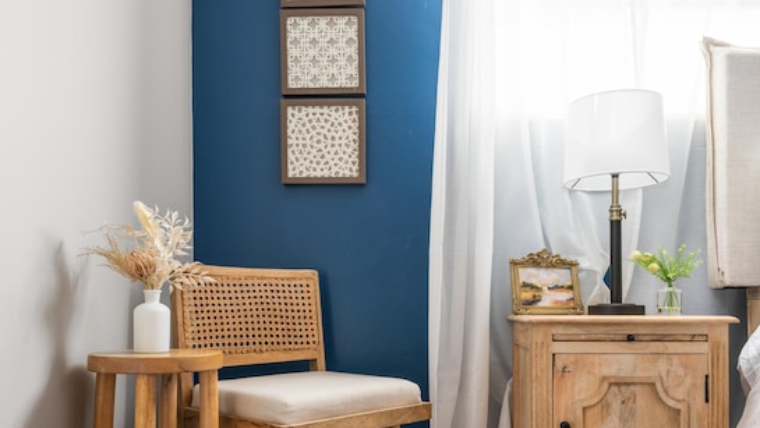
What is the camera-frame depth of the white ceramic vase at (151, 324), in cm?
137.3
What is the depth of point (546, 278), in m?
1.89
